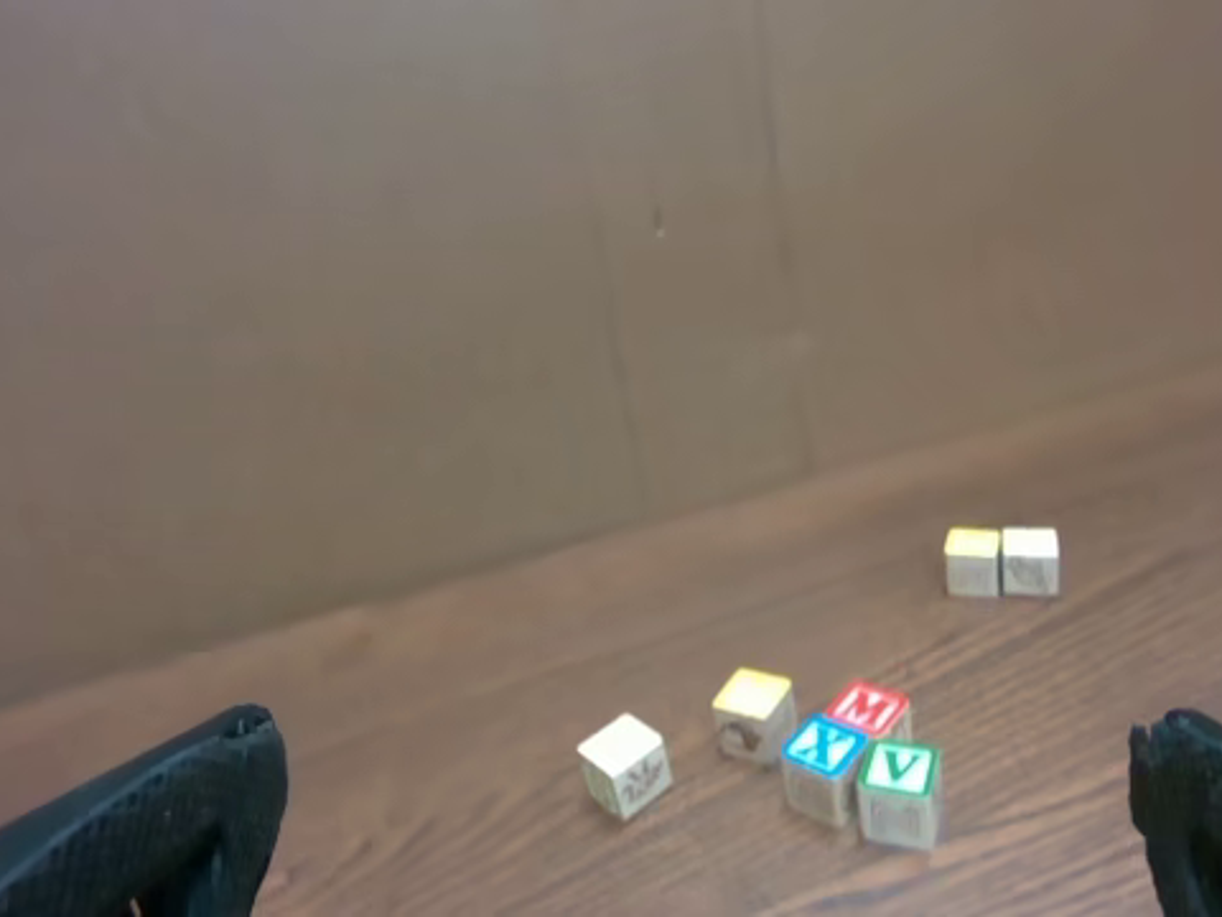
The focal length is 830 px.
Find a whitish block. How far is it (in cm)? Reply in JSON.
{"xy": [625, 752], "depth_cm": 38.1}
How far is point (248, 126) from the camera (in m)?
0.522
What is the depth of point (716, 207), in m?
0.625
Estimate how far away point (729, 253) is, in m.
0.638
